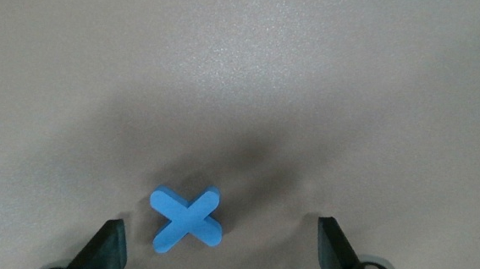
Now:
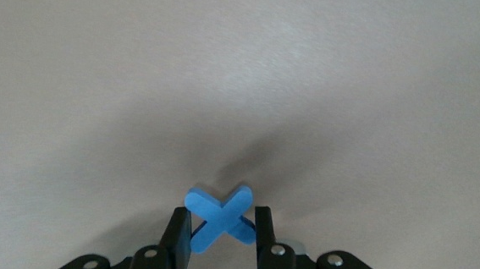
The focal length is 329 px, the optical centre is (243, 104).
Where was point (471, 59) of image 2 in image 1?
[452, 8]
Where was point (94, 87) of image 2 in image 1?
[26, 45]
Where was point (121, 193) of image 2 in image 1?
[60, 164]
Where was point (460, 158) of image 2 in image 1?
[440, 119]
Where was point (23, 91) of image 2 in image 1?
out of view
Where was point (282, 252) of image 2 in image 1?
on the gripper
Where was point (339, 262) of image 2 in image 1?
on the gripper
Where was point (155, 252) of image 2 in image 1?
on the gripper
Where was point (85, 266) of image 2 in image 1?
on the gripper
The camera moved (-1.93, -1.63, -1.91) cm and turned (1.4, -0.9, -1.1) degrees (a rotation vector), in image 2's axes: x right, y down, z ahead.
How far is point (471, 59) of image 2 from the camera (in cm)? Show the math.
Same point in image 1: (452, 8)
Lens distortion: small
Corrected for the turn = (452, 8) rotated by (-1.4, 0.9, 1.1) degrees = (460, 20)
Shift in y = 20 - 59 = -39 px
Pixels from centre = 20 - 104 = -84 px
Depth = (focal length · move down - pixels from centre · move ahead) / shift = (329 · (-1.63) - (-84) · (-1.91)) / (-39) = (-536.27 - 160.44) / (-39) = -696.71 / (-39) = 17.9 cm
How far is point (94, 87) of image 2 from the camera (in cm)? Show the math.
Same point in image 1: (26, 45)
Lens distortion: small
Corrected for the turn = (26, 45) rotated by (-1.4, 0.9, 1.1) degrees = (35, 50)
Shift in x = 35 - 94 = -59 px
Pixels from centre = 35 - 243 = -208 px
Depth = (focal length · move right - pixels from centre · move ahead) / shift = (329 · (-1.93) - (-208) · (-1.91)) / (-59) = (-634.97 - 397.28) / (-59) = -1032.25 / (-59) = 17.5 cm
